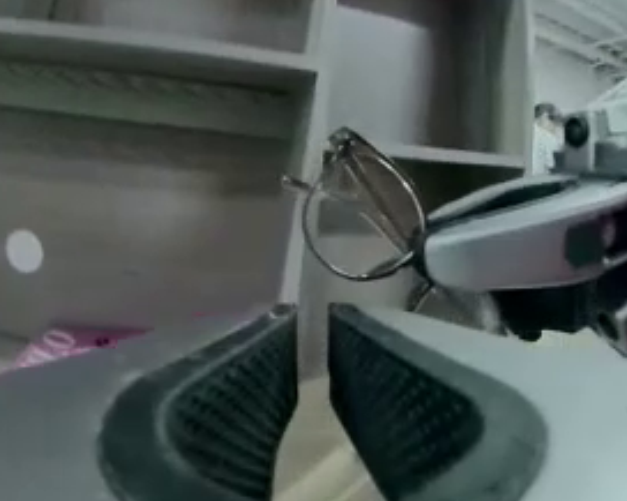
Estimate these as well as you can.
Find the distance between the spot at column 197, row 128 and the camera.
=> approximately 36.1 cm
Which is the more faraway one, the spot at column 102, row 118 or the spot at column 434, row 195?
=> the spot at column 434, row 195
Tell me the distance from the viewpoint to the spot at column 250, row 241.
=> approximately 42.0 cm
Work out how far the spot at column 58, row 262 is from the camera's viewpoint.
=> approximately 36.9 cm
How far into the scene is the spot at column 210, row 17, counting from the camera?
=> approximately 32.9 cm
Tell me the distance from the viewpoint to the spot at column 250, row 248.
=> approximately 42.3 cm
Distance from the spot at column 250, row 248 to the spot at column 434, row 195?
=> approximately 26.1 cm
